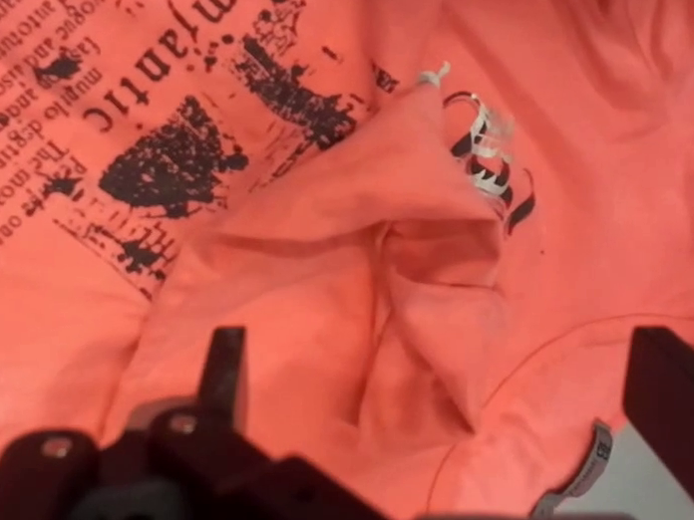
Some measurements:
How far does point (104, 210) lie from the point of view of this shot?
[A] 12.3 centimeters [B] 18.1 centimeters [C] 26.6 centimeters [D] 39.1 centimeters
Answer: C
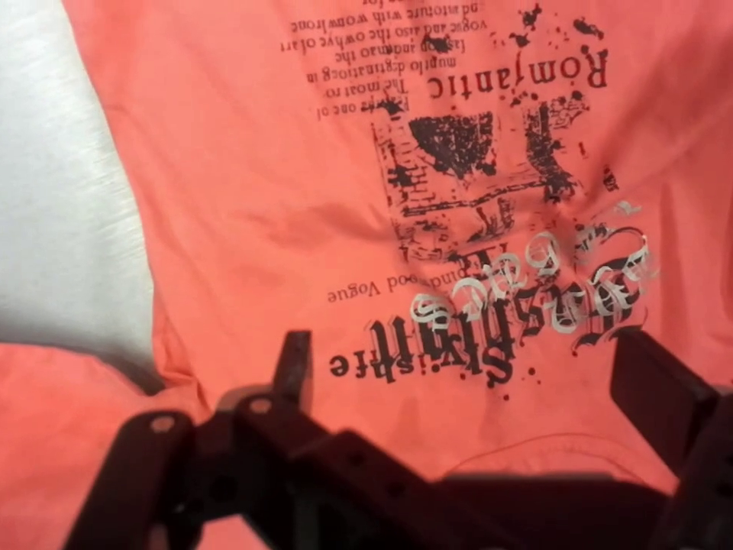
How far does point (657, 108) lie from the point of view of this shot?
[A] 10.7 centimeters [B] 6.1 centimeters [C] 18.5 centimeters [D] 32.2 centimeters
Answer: D
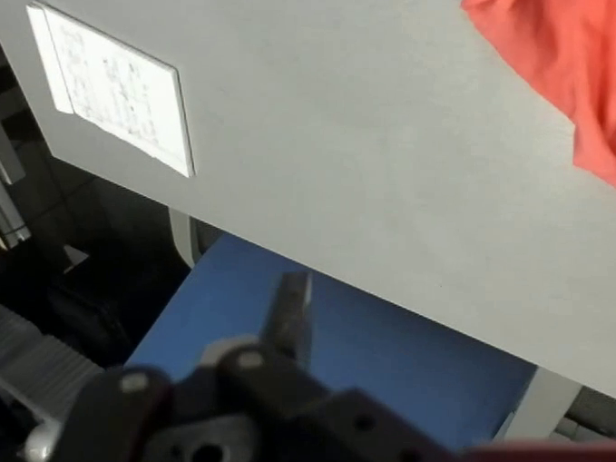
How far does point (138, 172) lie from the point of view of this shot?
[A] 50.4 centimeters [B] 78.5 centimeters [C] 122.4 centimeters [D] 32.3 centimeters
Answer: B
